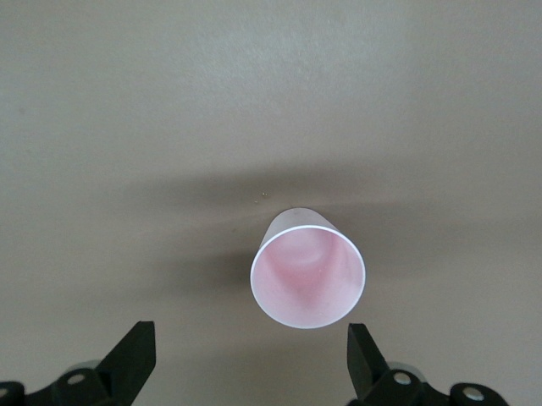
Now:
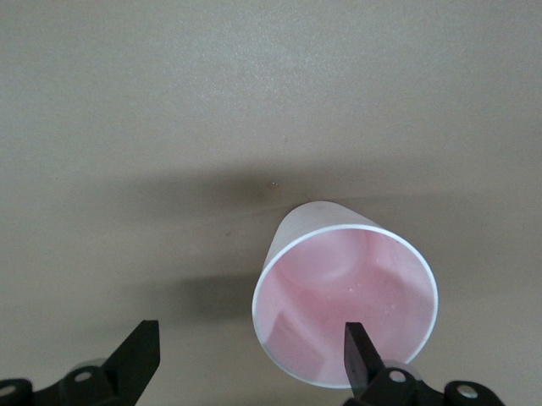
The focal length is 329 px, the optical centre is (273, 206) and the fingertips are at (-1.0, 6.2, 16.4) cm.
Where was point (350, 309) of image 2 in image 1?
[318, 283]
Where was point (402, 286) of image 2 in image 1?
[350, 269]
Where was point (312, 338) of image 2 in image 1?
[291, 301]
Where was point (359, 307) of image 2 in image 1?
[324, 282]
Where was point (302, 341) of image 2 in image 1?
[284, 301]
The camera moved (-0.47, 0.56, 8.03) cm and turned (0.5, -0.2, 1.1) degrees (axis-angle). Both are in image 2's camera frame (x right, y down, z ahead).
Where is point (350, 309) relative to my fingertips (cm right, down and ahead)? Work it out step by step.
Match in image 1: (318, 283)
Lens distortion: small
Without the rotation = (318, 283) rotated by (-0.5, 0.2, -1.1) degrees = (321, 285)
Disparity in x = 321 - 350 = -29 px
Pixels from centre = 321 - 273 = 48 px
Depth = (focal length · move right - pixels from centre · move ahead) / disparity = (329 · (-0.47) - 48 · 8.03) / (-29) = (-154.63 - 385.44) / (-29) = -540.07 / (-29) = 18.6 cm
Right of the camera = (x - centre x) · depth / focal length = (350 - 273) · 18.6 / 329 = 4.4 cm
Down from the camera = (y - centre y) · depth / focal length = (309 - 206) · 18.6 / 329 = 5.8 cm
From the fingertips = (right, down, depth) - fingertips = (4.4, 5.8, 18.6) - (-1.0, 6.2, 16.4) = (5.4, -0.4, 2.2) cm
Is that point where the fingertips would close? no
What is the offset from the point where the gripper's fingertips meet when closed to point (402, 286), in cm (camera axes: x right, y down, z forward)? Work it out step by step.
Match in image 1: (350, 269)
Lens distortion: small
Without the rotation = (350, 269) rotated by (-0.5, 0.2, -1.1) degrees = (353, 271)
Disparity in x = 353 - 402 = -49 px
Pixels from centre = 353 - 273 = 80 px
Depth = (focal length · move right - pixels from centre · move ahead) / disparity = (329 · (-0.47) - 80 · 8.03) / (-49) = (-154.63 - 642.4) / (-49) = -797.03 / (-49) = 16.3 cm
Right of the camera = (x - centre x) · depth / focal length = (402 - 273) · 16.3 / 329 = 6.4 cm
Down from the camera = (y - centre y) · depth / focal length = (286 - 206) · 16.3 / 329 = 4.0 cm
From the fingertips = (right, down, depth) - fingertips = (6.4, 4.0, 16.3) - (-1.0, 6.2, 16.4) = (7.4, -2.2, -0.1) cm
Is that point where the fingertips would close? no
